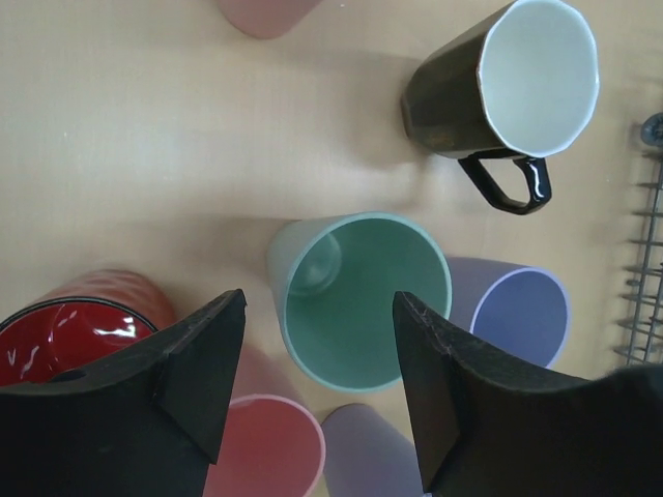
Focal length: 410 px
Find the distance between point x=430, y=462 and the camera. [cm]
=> 9.2 centimetres
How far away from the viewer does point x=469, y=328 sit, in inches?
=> 9.3 inches
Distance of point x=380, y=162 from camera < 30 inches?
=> Yes
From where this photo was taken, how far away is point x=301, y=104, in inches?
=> 11.3 inches
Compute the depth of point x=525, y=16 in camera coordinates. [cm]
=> 21.3 centimetres
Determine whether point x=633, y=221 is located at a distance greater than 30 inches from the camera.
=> No
